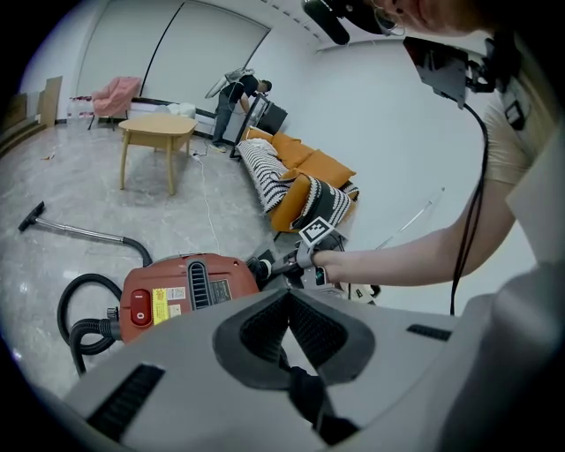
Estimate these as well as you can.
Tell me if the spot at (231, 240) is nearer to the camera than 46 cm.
No.

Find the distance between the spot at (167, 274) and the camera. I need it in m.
Its depth is about 0.183 m.

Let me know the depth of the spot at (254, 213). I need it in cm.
Looks like 118.2 cm.

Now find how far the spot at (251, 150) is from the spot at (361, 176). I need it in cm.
Approximately 120.0 cm.

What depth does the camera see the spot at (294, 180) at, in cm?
81.3 cm.

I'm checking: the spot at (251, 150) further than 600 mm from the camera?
Yes.

